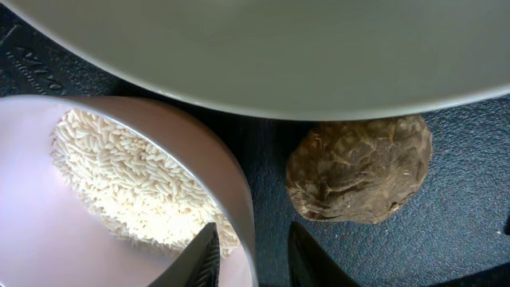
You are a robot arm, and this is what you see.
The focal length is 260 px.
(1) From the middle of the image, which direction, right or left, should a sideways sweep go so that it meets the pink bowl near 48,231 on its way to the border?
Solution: left
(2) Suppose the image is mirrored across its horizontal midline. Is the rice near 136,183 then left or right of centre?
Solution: left
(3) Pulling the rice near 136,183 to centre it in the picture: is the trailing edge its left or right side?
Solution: left
